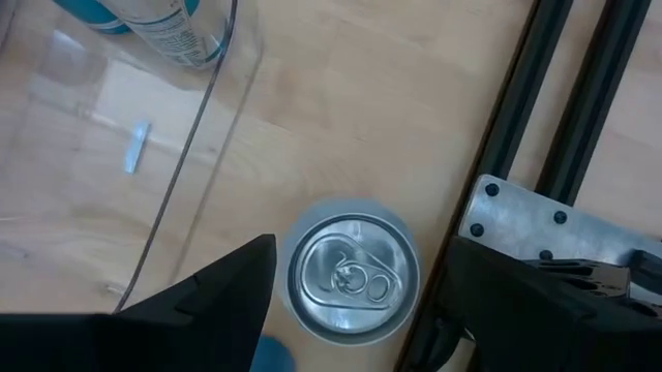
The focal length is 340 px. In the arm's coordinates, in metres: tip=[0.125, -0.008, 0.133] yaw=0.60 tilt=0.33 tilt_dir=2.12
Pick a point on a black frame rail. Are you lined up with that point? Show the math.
Black frame rail: at (596, 102)
Going straight down, the gripper lands at: (358, 231)
Error right in the picture ≈ 0.191 m
Error up in the picture ≈ 0.079 m
Picture right, in the arm's axes = (cos(yaw), sin(yaw)) = (cos(0.60), sin(0.60)) = (0.825, 0.565)
Picture up, in the arm's axes = (-sin(yaw), cos(yaw)) = (-0.565, 0.825)
Move = error right × picture right + error up × picture up = 0.191 × (0.825, 0.565) + 0.079 × (-0.565, 0.825) = (0.113, 0.173) m
Target = tip + move = (0.125, -0.008) + (0.113, 0.173) = (0.238, 0.165) m
Length of the move = √(0.113² + 0.173²) = 0.207 m
Lined up (within 0.02 m)? 0.207 ≥ 0.02, so no
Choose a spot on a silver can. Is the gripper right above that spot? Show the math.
Silver can: at (352, 271)
Going straight down, the gripper lands at: (358, 231)
Error right in the picture ≈ -0.003 m
Error up in the picture ≈ -0.016 m
Picture right, in the arm's axes = (cos(yaw), sin(yaw)) = (cos(0.60), sin(0.60)) = (0.825, 0.565)
Picture up, in the arm's axes = (-sin(yaw), cos(yaw)) = (-0.565, 0.825)
Move = error right × picture right + error up × picture up = -0.003 × (0.825, 0.565) + (-0.016) × (-0.565, 0.825) = (0.007, -0.015) m
Target = tip + move = (0.125, -0.008) + (0.007, -0.015) = (0.132, -0.023) m
Length of the move = √(0.007² + (-0.015)²) = 0.017 m
Lined up (within 0.02 m)? 0.017 < 0.02, so yes
